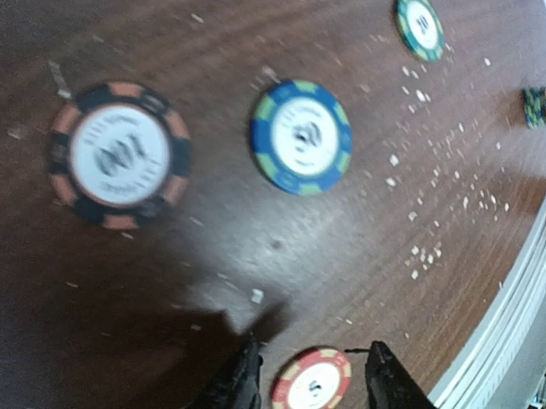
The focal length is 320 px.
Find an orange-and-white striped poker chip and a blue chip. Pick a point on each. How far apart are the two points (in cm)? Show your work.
Orange-and-white striped poker chip: pixel (313, 381), depth ≈ 11.7 cm
Blue chip: pixel (300, 125), depth ≈ 10.6 cm
Offset in the image plane ≈ 10.2 cm
Depth offset = 11.7 - 10.6 = 1.1 cm
Straight-line distance = √(offset in the image plane² + depth offset²) = √(10.2² + 1.1²) = 10.3 cm
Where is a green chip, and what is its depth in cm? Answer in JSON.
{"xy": [420, 26], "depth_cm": 14.4}
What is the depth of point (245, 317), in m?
0.101
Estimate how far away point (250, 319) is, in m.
0.102
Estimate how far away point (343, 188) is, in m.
0.123
